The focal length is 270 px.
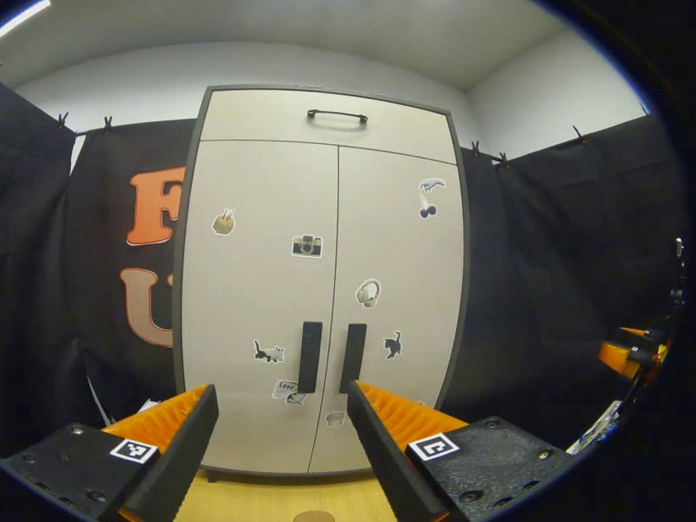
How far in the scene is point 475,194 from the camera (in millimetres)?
988

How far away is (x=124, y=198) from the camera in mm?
695

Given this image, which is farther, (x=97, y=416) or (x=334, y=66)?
(x=334, y=66)

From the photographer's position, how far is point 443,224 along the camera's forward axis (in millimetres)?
484

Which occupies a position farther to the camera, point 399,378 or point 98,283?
point 98,283

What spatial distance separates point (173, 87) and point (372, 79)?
1298 millimetres

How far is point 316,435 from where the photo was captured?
1.354 feet

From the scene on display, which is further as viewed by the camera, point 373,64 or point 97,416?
point 373,64

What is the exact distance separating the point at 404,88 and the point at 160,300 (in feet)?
6.798

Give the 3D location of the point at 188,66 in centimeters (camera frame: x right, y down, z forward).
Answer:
(-87.5, -137.6, 101.1)

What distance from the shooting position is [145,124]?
0.727 meters

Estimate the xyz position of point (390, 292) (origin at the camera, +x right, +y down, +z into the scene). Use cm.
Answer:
(7.4, 6.0, 44.8)

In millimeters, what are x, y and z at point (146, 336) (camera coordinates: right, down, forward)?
(-689, 318, 716)

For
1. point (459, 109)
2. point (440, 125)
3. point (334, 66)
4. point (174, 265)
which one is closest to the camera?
point (174, 265)

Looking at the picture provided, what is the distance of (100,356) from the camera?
2.060 ft

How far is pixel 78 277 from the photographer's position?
591 mm

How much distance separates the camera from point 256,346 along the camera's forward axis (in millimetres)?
388

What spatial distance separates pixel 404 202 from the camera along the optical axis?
0.468 metres

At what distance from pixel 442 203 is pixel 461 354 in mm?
693

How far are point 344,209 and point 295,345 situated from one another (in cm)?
26.4

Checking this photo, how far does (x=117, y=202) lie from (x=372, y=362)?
100.3 centimetres

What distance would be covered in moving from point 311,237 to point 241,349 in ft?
0.771

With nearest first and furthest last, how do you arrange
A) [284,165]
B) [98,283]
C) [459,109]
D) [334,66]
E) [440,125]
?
[284,165]
[440,125]
[98,283]
[334,66]
[459,109]
